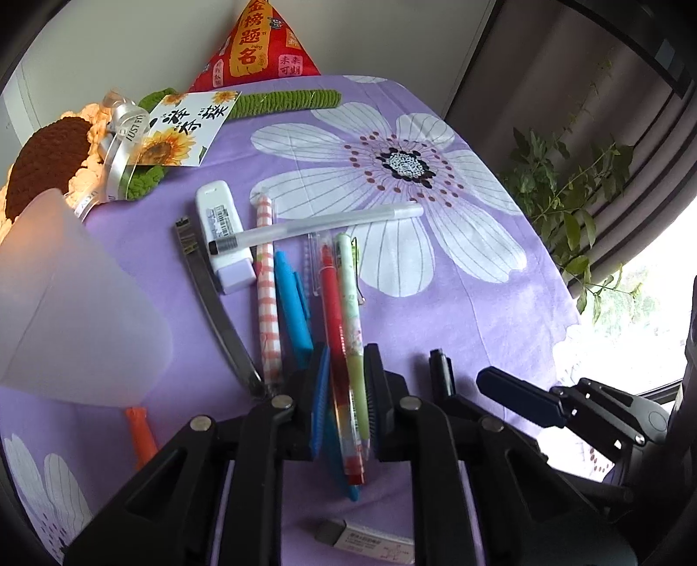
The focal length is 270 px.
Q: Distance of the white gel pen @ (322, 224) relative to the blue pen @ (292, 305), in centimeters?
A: A string stretched from the blue pen @ (292, 305) to the white gel pen @ (322, 224) would measure 5.9 cm.
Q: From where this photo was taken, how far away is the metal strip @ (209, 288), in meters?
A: The metal strip @ (209, 288) appears at a camera distance of 0.136 m.
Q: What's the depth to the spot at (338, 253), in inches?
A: The spot at (338, 253) is at a depth of 6.1 in.
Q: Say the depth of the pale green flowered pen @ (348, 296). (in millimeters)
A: The pale green flowered pen @ (348, 296) lies at roughly 143 mm from the camera.
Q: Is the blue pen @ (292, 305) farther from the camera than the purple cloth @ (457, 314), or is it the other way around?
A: Checking the blue pen @ (292, 305) against the purple cloth @ (457, 314), the farther from the camera turns out to be the purple cloth.
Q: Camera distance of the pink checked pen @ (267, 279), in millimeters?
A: The pink checked pen @ (267, 279) appears at a camera distance of 141 mm.
